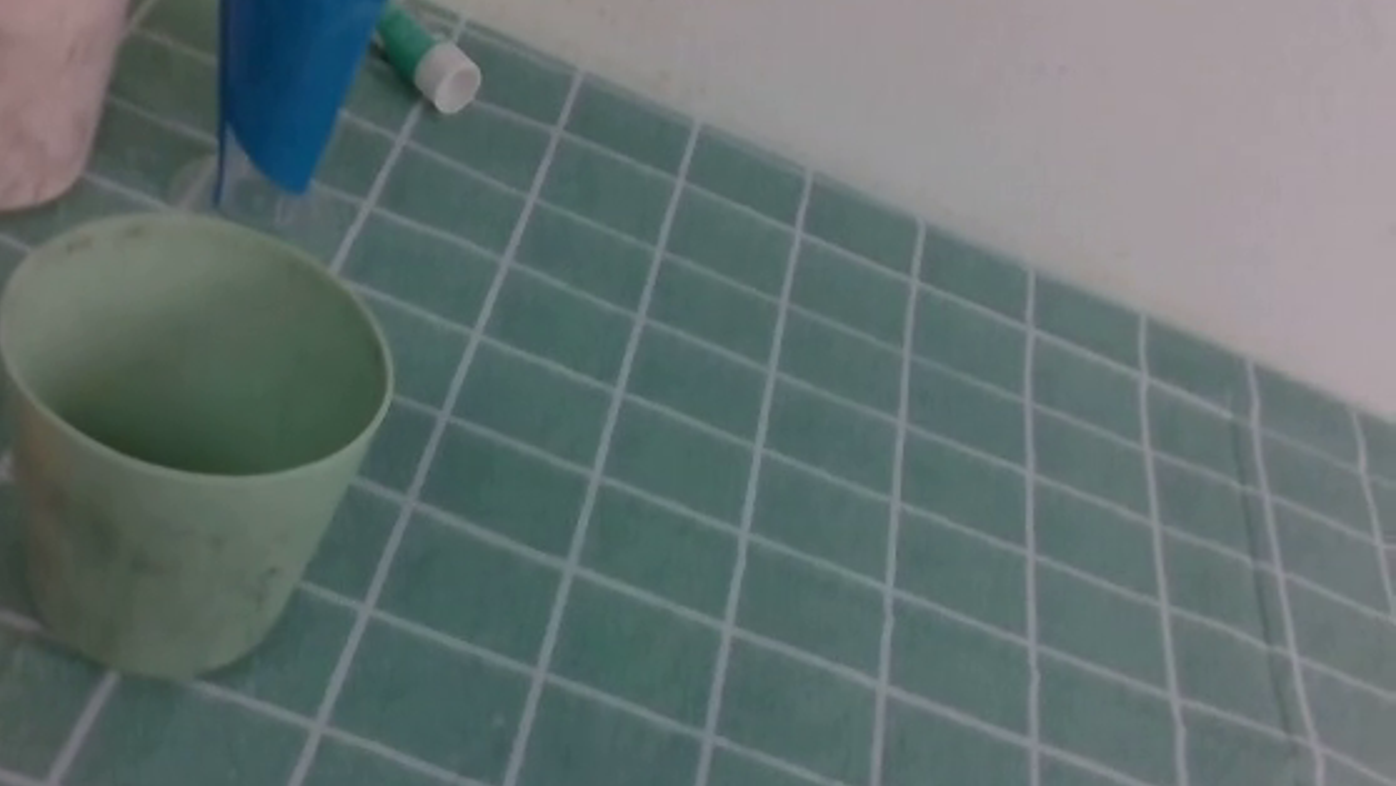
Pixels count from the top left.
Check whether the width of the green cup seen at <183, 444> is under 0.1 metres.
Yes
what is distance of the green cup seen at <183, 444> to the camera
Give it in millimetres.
Around 372 millimetres.
